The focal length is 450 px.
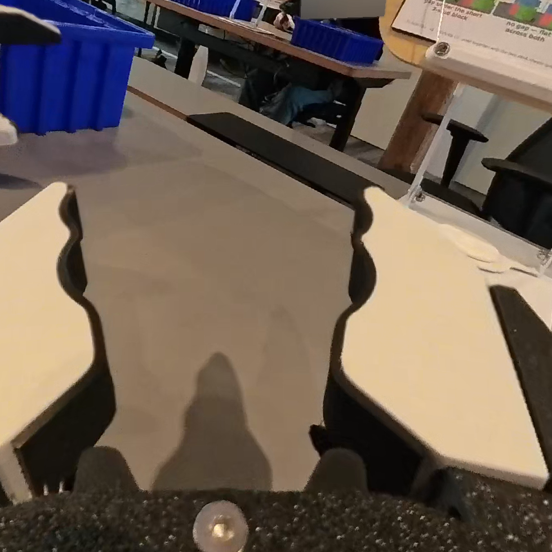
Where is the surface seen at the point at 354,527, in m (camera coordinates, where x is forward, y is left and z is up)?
(0.054, -0.008, -0.026)

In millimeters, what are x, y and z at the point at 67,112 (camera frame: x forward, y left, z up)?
(394, 202, 158)

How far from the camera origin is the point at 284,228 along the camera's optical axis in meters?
0.390

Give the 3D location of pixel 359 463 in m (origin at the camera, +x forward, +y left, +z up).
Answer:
(0.064, -0.010, -0.023)

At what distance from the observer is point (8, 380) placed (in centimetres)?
6.7

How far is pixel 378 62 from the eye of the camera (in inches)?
81.38

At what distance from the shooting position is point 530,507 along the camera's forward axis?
0.206ft

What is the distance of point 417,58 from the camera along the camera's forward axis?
41.5 centimetres

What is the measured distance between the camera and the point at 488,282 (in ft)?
0.311

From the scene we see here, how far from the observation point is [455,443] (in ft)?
0.222

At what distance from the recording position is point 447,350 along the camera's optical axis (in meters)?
0.080

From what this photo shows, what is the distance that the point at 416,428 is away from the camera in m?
0.069
